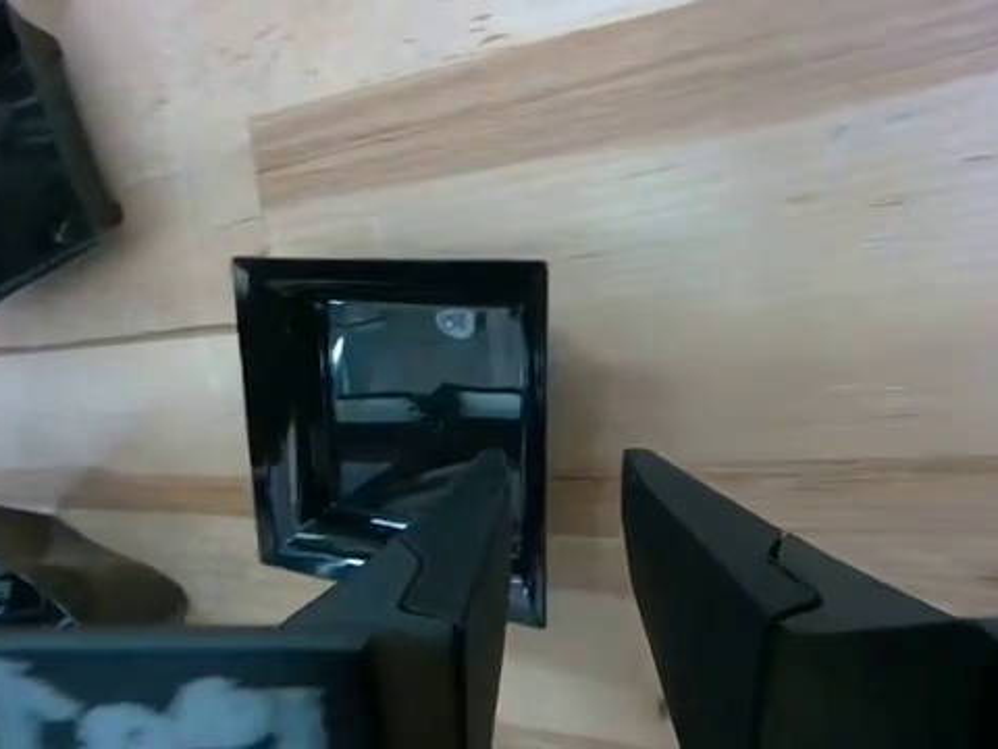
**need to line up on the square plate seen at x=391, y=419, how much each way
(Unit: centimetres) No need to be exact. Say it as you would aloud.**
Three centimetres left; zero centimetres up.

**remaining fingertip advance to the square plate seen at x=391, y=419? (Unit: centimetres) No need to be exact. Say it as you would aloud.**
Two centimetres.

